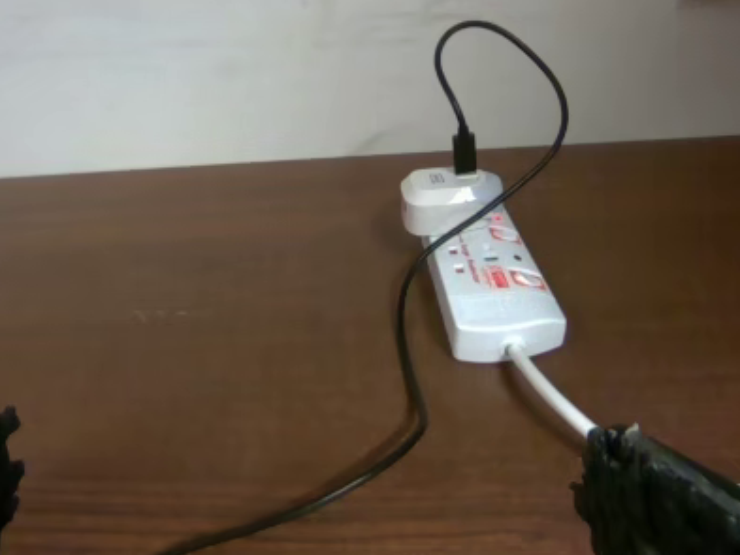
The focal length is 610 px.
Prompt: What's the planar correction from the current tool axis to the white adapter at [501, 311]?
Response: right 11.1 centimeters; down 11.8 centimeters

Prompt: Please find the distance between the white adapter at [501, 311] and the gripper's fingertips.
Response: about 28.0 centimeters

